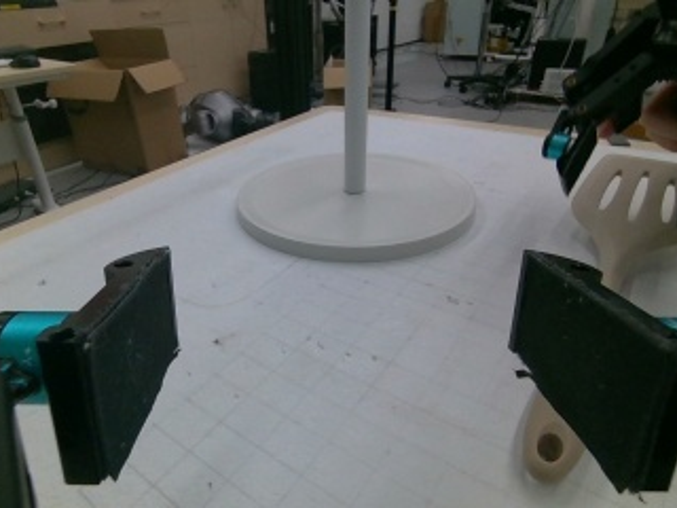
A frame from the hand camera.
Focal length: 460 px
> Which lies at a shorter distance from the camera: the surface at (134,45) or the surface at (108,314)?
1. the surface at (134,45)
2. the surface at (108,314)
2
> Please tell me whether the surface at (610,187) or the surface at (9,271) is farther from the camera.
1. the surface at (9,271)
2. the surface at (610,187)
2
> Okay, the surface at (322,117) versus the surface at (633,485): which one's closer to the camera?
1. the surface at (633,485)
2. the surface at (322,117)
1
> Not the pixel distance, the real one: how far is the surface at (322,117) from the surface at (633,485)?
1. 407mm
2. 656mm
2
